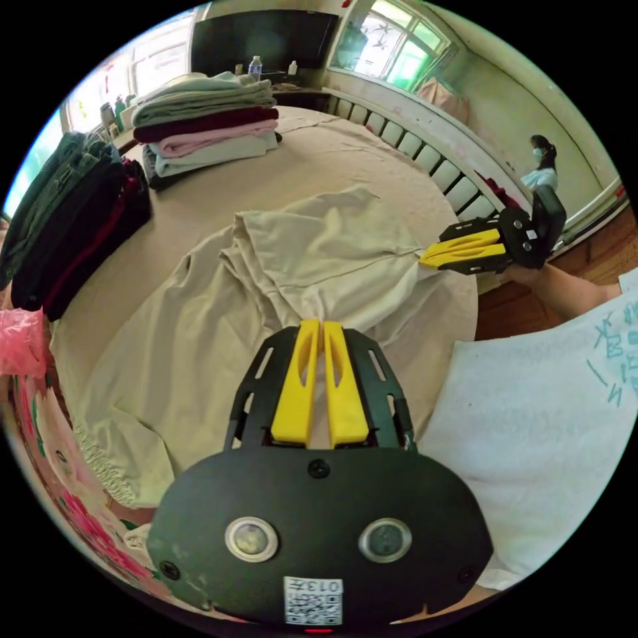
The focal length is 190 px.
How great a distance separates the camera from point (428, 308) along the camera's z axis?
32.2 cm

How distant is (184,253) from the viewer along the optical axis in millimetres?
244

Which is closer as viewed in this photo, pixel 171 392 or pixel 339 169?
pixel 171 392

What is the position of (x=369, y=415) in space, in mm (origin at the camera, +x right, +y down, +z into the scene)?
(19, 37, 68)

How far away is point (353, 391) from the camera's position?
0.254ft

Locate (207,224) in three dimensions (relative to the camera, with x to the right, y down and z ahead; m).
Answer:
(-0.203, -0.175, 0.264)

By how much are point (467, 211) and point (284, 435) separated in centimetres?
119.7

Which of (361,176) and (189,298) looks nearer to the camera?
(189,298)

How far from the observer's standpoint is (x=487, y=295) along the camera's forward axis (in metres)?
1.03

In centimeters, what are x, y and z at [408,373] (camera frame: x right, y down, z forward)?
(14.2, 8.1, 28.3)

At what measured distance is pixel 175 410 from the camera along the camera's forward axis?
18.6 centimetres

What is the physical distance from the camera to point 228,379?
0.731ft

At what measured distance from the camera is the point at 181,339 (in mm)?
218

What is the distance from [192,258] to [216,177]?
0.25 metres

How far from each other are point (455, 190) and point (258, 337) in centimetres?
113.2

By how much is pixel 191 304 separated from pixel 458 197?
1190 millimetres

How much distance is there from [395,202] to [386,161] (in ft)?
0.73

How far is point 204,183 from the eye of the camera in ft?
0.93

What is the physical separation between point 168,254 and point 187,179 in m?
0.22

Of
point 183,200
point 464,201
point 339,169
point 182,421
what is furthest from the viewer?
point 464,201

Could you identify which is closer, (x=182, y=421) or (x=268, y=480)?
(x=268, y=480)

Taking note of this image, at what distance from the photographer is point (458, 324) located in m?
0.34

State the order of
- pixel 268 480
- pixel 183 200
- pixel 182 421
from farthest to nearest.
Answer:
1. pixel 183 200
2. pixel 182 421
3. pixel 268 480
